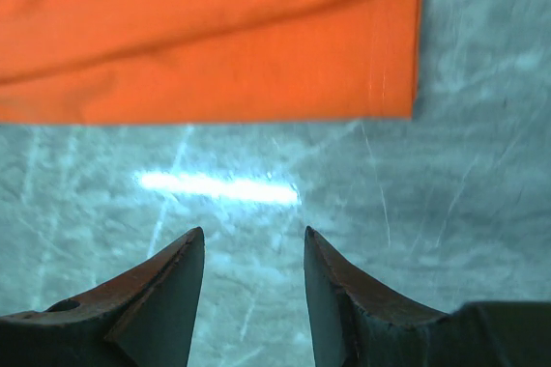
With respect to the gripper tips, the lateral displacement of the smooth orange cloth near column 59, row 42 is 119 mm to the left.
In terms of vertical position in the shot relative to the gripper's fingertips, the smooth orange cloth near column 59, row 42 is further up.
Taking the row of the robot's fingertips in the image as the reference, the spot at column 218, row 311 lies below it.
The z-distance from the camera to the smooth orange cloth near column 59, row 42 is 224 mm.
